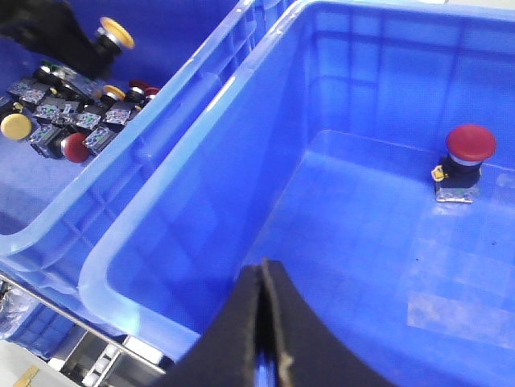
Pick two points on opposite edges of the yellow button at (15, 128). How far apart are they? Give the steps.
True size ≈ 3.4 cm
Edges: (15, 114), (15, 139)
Size in the image = 139 − 114 = 25 px
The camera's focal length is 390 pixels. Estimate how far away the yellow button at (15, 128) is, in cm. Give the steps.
Distance = focal length × true size / size in the image = 390 × 3.4 / 25 = 53.0 cm
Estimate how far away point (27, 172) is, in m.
0.51
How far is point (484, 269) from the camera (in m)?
0.33
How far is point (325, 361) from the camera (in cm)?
6.8
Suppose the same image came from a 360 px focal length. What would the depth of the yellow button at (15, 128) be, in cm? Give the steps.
Distance = focal length × true size / size in the image = 360 × 3.4 / 25 = 49.0 cm
